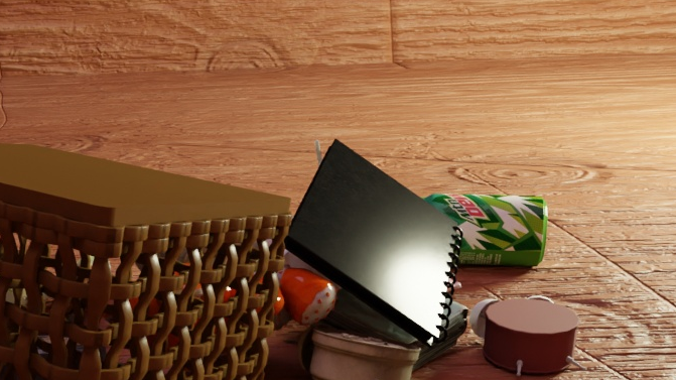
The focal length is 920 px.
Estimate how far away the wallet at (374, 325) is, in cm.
90.4
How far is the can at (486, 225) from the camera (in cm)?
109.9
